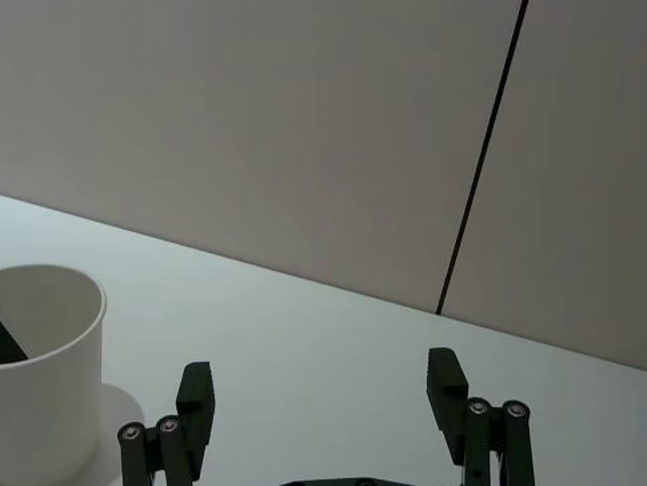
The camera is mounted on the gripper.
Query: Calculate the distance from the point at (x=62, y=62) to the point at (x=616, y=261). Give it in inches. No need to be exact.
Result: 21
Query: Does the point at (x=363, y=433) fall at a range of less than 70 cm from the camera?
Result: yes
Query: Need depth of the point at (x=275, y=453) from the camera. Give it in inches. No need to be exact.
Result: 14
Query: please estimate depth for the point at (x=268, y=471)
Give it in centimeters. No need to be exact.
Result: 35
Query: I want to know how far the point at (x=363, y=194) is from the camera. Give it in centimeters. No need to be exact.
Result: 47
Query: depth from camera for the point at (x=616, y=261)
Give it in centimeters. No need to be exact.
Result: 43
